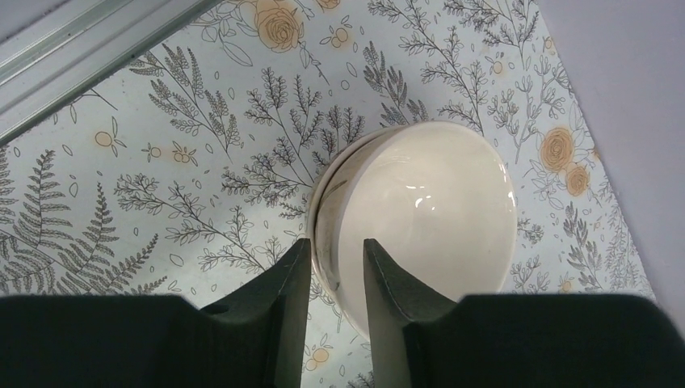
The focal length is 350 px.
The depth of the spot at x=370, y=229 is 8.3 inches.
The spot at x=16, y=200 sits 7.5 inches from the camera.
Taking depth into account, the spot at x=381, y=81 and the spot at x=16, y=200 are 9.1 inches apart.
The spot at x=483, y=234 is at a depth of 7.8 inches.
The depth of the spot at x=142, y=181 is 8.2 inches.
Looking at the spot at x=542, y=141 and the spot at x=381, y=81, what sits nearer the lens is the spot at x=381, y=81.
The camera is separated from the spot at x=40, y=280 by 7.9 inches.
